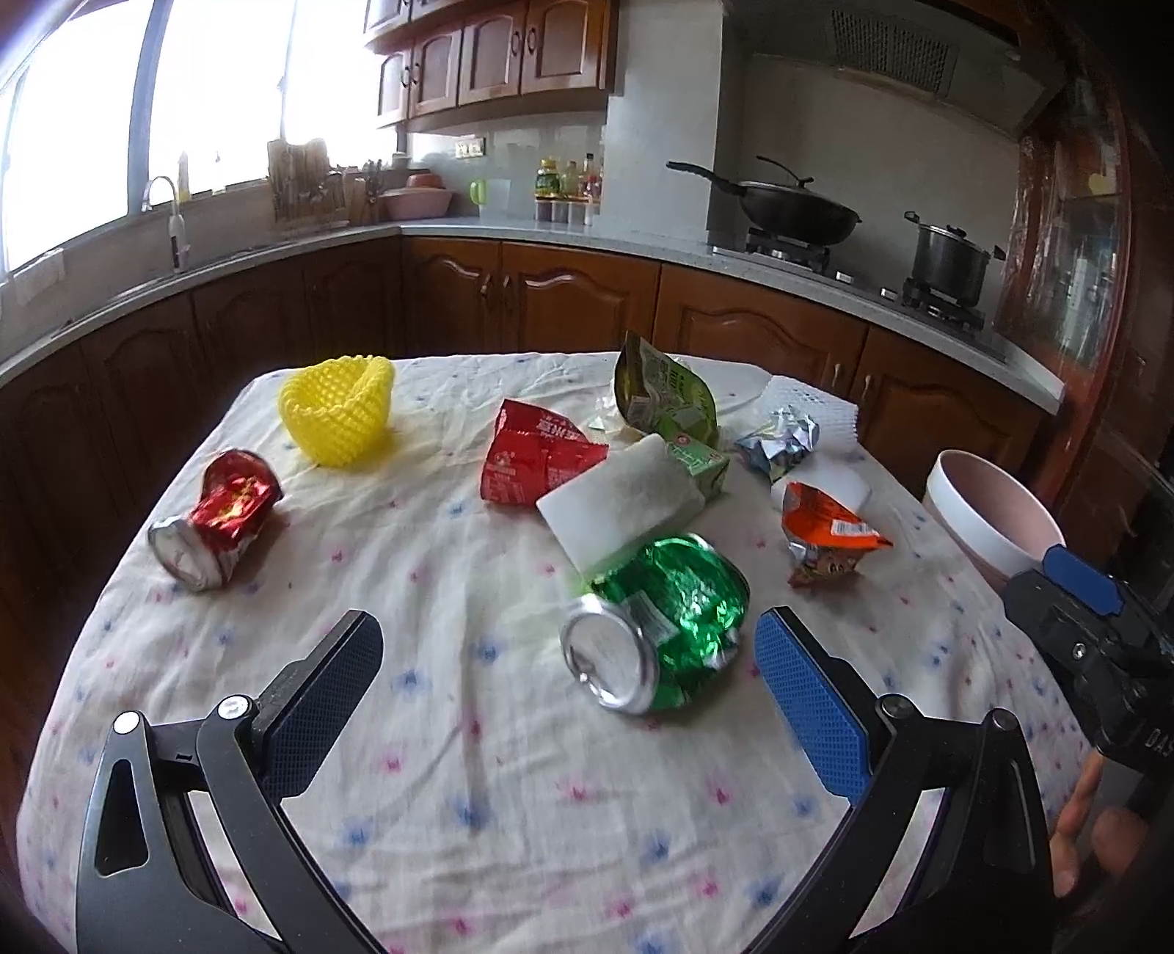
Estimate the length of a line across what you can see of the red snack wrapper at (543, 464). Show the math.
True size ≈ 6.0 cm
Endpoints: (532, 505), (558, 414)
Size in pixels = sqrt((558 - 532)^2 + (505 - 414)^2) = 95 px
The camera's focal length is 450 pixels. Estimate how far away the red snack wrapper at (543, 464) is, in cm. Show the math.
Depth = focal length * true size / size in pixels = 450 * 6.0 / 95 = 28.4 cm
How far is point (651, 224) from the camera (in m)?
1.105
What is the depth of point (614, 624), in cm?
17.2
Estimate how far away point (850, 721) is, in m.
0.061
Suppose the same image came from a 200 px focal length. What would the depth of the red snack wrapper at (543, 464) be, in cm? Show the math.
Depth = focal length * true size / size in pixels = 200 * 6.0 / 95 = 12.6 cm
